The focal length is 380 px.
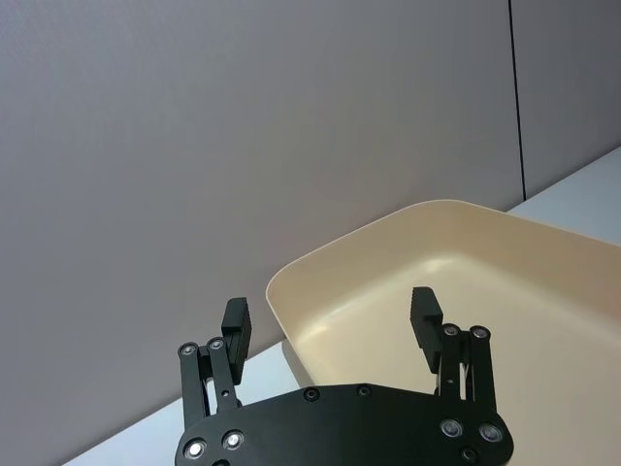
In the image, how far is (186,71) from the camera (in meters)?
0.32

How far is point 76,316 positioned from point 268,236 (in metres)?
0.19

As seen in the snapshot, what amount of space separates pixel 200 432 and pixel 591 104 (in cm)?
69.3

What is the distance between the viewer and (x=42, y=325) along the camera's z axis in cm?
32.2

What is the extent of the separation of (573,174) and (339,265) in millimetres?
433

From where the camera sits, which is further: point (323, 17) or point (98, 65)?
point (323, 17)

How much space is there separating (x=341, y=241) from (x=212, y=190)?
15.3cm

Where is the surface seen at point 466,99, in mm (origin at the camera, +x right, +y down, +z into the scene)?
(188, -156, 465)

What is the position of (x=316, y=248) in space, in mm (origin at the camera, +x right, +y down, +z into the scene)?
(5, 23, 429)

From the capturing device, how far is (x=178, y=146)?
0.33 meters

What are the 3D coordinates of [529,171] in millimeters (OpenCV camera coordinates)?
(315, -81, 552)

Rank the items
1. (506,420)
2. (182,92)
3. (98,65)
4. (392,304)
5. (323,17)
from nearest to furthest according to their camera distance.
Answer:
(506,420) → (98,65) → (182,92) → (323,17) → (392,304)

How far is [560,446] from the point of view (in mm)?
248

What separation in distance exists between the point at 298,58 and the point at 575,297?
33.2cm

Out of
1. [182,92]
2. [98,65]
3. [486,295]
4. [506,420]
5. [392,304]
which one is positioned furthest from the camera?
[392,304]

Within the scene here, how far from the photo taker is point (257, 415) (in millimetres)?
118

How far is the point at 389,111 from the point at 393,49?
0.205ft

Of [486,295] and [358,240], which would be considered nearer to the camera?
[486,295]

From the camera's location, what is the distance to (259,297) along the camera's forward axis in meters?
0.41

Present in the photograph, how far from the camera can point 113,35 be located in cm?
29.1

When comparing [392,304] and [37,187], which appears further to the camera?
[392,304]

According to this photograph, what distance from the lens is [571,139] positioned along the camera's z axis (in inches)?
22.67

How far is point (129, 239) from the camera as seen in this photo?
1.101ft
